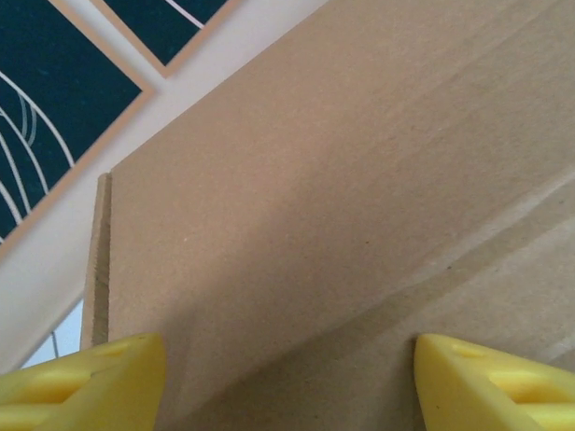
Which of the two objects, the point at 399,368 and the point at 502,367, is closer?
the point at 502,367

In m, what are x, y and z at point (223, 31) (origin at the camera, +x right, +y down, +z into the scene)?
(-0.087, -0.251, 0.500)

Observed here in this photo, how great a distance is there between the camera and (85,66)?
0.43 m

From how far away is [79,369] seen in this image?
0.07 metres

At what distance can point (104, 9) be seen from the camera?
417 mm

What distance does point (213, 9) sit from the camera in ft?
1.58

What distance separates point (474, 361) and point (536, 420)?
1.8cm

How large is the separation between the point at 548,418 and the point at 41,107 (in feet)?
1.68

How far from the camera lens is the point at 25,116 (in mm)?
416

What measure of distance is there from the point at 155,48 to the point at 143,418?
480 mm

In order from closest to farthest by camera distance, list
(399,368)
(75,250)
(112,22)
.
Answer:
1. (399,368)
2. (112,22)
3. (75,250)

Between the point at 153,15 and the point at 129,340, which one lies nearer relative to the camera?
the point at 129,340

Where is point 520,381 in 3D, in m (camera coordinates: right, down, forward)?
(0.045, 0.032, 0.072)

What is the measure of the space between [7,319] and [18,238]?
0.12 metres

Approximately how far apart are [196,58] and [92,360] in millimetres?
492

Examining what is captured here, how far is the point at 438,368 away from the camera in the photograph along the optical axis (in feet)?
0.27

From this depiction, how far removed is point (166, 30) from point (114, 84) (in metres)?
0.10

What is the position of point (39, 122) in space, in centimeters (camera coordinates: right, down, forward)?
(-29.1, -10.9, 42.7)

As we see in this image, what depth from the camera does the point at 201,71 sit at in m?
0.51

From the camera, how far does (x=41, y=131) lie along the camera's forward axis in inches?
16.95

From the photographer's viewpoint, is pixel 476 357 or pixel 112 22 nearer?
pixel 476 357

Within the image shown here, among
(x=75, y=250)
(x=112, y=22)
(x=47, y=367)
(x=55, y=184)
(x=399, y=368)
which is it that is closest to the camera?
(x=47, y=367)

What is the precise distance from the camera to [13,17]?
377 mm
